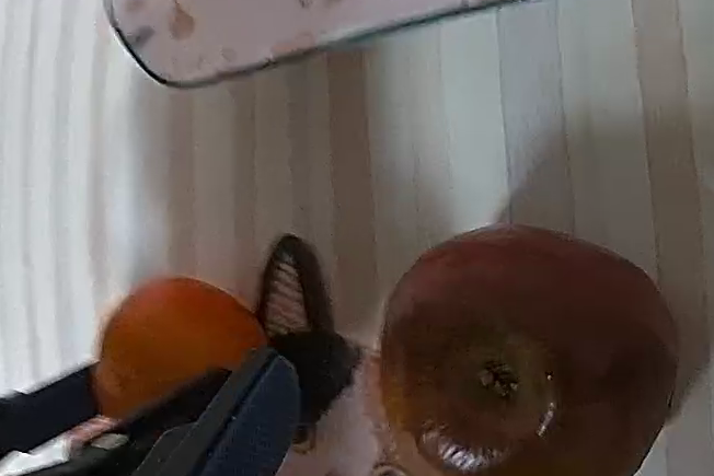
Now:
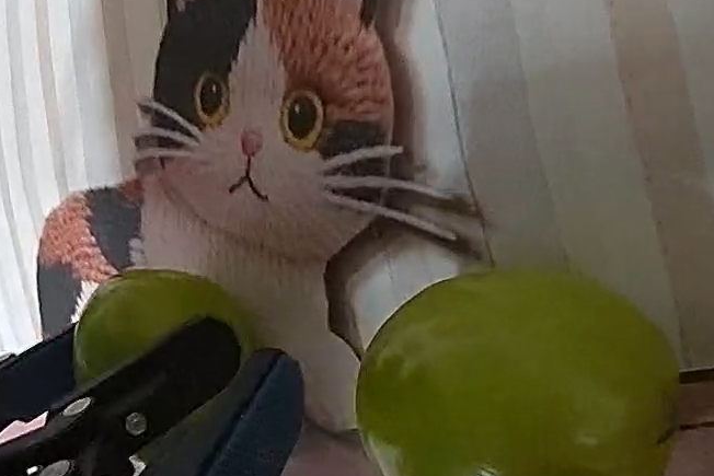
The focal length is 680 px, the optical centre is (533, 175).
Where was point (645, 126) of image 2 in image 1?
out of view
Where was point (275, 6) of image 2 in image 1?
[373, 388]
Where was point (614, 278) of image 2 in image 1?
out of view
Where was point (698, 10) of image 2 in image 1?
out of view
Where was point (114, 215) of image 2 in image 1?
hidden
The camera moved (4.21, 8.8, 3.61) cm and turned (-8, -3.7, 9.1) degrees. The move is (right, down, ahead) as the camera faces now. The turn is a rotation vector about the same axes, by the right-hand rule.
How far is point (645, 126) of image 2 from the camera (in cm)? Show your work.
In image 1: out of view, so can't triangulate
Depth by eye: about 13.0 cm
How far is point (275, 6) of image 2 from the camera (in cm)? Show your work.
In image 1: (373, 388)
Lens distortion: too large to triangulate
Depth by eye: about 16.7 cm
